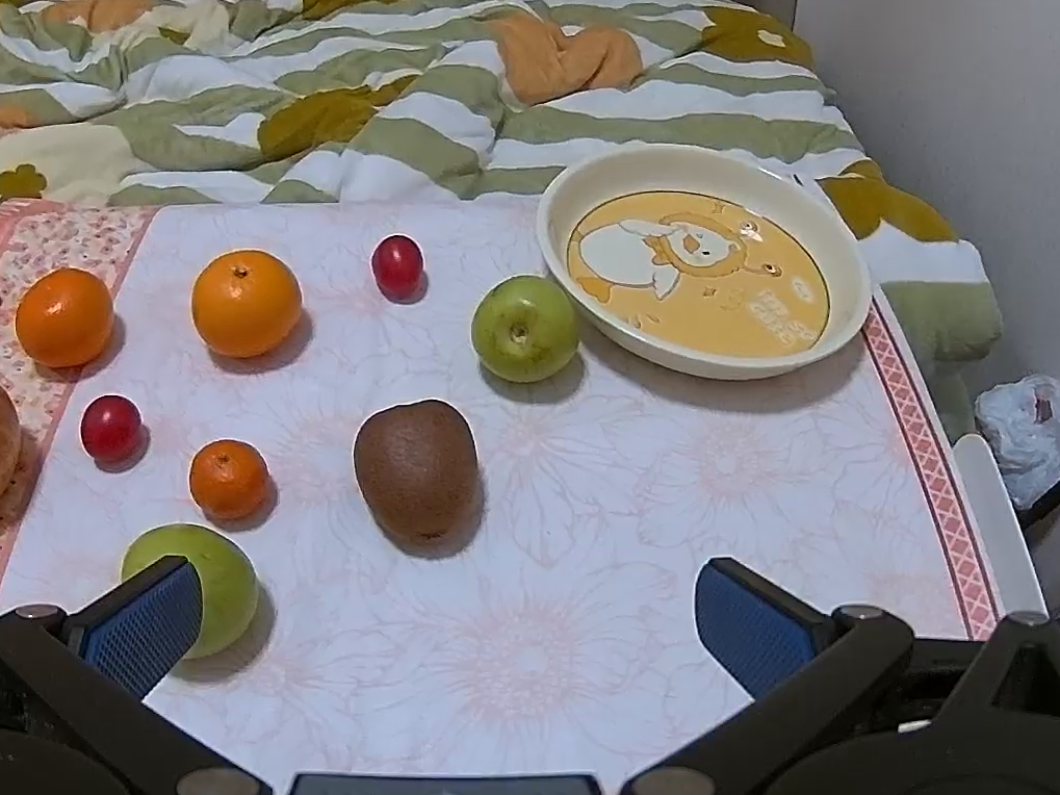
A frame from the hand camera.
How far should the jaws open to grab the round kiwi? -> 5.2 cm
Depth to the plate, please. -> 36.8 cm
